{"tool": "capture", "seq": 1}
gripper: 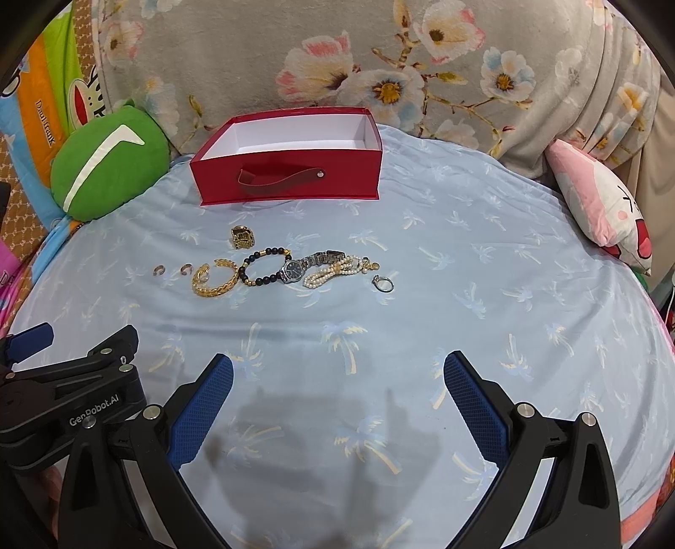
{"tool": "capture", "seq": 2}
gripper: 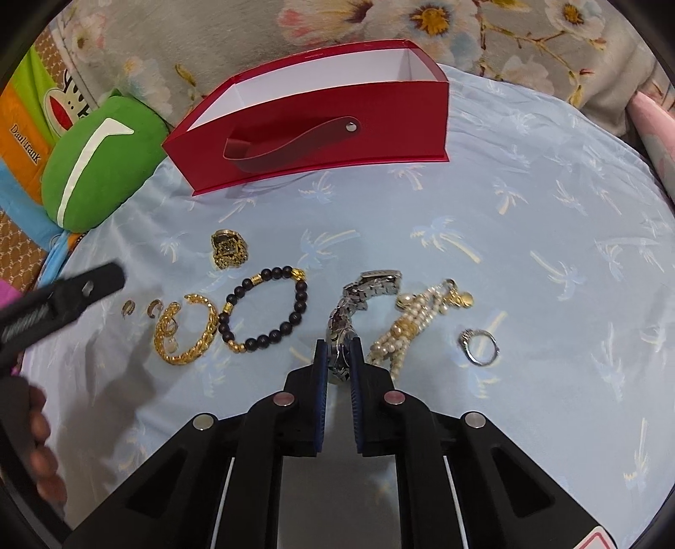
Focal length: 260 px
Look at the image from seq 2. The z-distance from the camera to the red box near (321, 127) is 0.215 m.
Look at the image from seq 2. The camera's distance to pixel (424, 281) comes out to 0.162 m.
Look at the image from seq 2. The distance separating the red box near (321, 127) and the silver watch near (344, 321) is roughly 0.183 m.
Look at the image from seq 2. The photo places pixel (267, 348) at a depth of 0.152 m.
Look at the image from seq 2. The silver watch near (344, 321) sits 0.147 m from the camera.
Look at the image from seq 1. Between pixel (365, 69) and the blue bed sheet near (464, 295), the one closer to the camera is the blue bed sheet near (464, 295).
